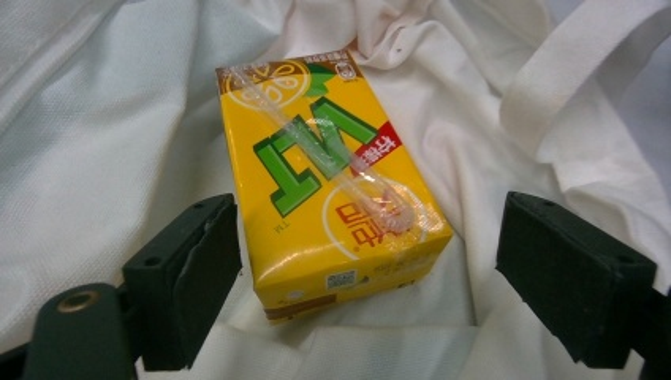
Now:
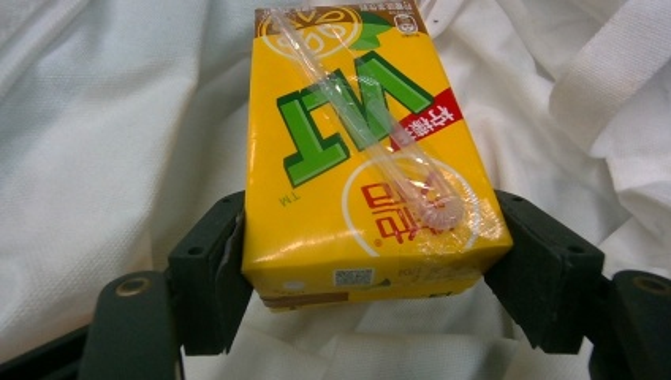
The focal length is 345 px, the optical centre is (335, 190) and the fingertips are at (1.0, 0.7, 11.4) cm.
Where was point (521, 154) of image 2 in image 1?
[481, 164]
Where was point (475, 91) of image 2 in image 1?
[438, 110]
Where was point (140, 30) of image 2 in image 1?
[132, 64]
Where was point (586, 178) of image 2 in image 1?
[539, 182]
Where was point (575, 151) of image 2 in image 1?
[526, 159]
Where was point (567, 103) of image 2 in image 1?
[512, 116]
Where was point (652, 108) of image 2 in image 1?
[586, 118]
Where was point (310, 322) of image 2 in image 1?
[303, 325]
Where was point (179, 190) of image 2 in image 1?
[169, 207]
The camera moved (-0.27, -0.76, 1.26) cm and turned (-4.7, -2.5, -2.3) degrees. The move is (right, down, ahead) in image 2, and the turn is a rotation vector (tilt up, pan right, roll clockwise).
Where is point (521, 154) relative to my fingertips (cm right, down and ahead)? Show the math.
Match in image 1: (481, 164)
Lens distortion: small
Corrected for the turn = (481, 164) rotated by (4.7, 2.5, 2.3) degrees = (502, 141)
Disparity in x = 502 - 521 = -19 px
Pixels from centre = 502 - 335 = 167 px
Depth = (focal length * move right - pixels from centre * move ahead) / disparity = (345 * (-0.27) - 167 * 1.26) / (-19) = (-93.15 - 210.42) / (-19) = -303.57 / (-19) = 16.0 cm
Right of the camera = (x - centre x) * depth / focal length = (521 - 335) * 16.0 / 345 = 8.6 cm
Down from the camera = (y - centre y) * depth / focal length = (154 - 190) * 16.0 / 345 = -1.7 cm
Offset = (right, down, depth) - fingertips = (8.6, -1.7, 16.0) - (1.0, 0.7, 11.4) = (7.6, -2.4, 4.6) cm
Would the fingertips close on that exact spot? no
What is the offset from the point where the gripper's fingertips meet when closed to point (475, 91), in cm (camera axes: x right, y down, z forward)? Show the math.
Match in image 1: (438, 110)
Lens distortion: small
Corrected for the turn = (438, 110) rotated by (4.7, 2.5, 2.3) degrees = (461, 83)
Disparity in x = 461 - 475 = -14 px
Pixels from centre = 461 - 335 = 126 px
Depth = (focal length * move right - pixels from centre * move ahead) / disparity = (345 * (-0.27) - 126 * 1.26) / (-14) = (-93.15 - 158.76) / (-14) = -251.91 / (-14) = 18.0 cm
Right of the camera = (x - centre x) * depth / focal length = (475 - 335) * 18.0 / 345 = 7.3 cm
Down from the camera = (y - centre y) * depth / focal length = (91 - 190) * 18.0 / 345 = -5.2 cm
Offset = (right, down, depth) - fingertips = (7.3, -5.2, 18.0) - (1.0, 0.7, 11.4) = (6.3, -5.9, 6.6) cm
Would the fingertips close on that exact spot? no
